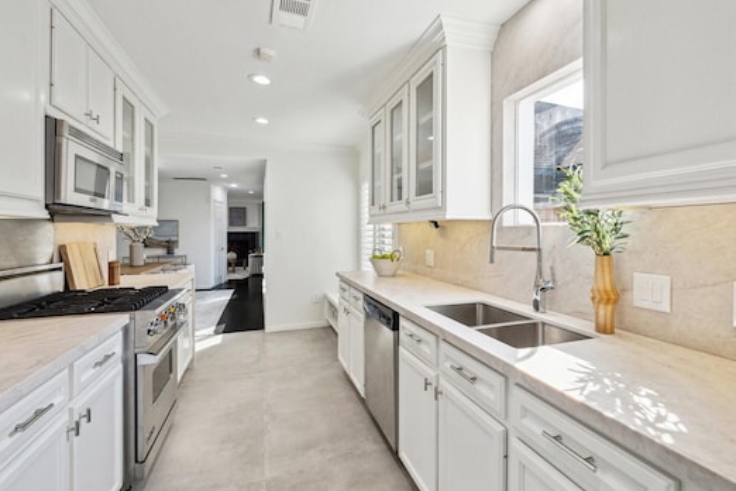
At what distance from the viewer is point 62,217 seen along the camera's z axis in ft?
6.87

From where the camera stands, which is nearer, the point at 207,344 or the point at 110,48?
the point at 110,48

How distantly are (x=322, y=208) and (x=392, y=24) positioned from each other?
3.17m

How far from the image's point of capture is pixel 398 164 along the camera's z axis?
9.43ft

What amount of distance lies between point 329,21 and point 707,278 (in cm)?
218

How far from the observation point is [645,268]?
1261 millimetres

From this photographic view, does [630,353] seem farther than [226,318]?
No

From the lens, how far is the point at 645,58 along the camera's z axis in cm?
93

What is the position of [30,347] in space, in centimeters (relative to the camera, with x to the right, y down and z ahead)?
(-118, 36, 139)

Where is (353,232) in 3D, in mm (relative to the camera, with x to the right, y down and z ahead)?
(-184, -190, 5278)

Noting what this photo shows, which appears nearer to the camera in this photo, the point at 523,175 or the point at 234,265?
the point at 523,175

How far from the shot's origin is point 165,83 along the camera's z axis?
312 cm

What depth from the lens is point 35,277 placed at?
7.27ft

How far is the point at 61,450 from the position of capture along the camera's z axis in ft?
4.37

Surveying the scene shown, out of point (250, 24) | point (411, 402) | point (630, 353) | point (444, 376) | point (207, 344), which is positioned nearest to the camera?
point (630, 353)

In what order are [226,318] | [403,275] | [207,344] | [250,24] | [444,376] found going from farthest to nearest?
[226,318] → [207,344] → [403,275] → [250,24] → [444,376]

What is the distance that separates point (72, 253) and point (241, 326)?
9.68 ft

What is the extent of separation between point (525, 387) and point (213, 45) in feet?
8.75

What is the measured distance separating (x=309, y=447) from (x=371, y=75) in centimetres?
264

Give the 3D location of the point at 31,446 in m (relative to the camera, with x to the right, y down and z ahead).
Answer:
(-1.00, 0.60, 1.18)

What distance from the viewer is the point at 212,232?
8.58 metres

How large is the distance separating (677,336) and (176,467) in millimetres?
2521

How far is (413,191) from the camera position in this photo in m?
2.51
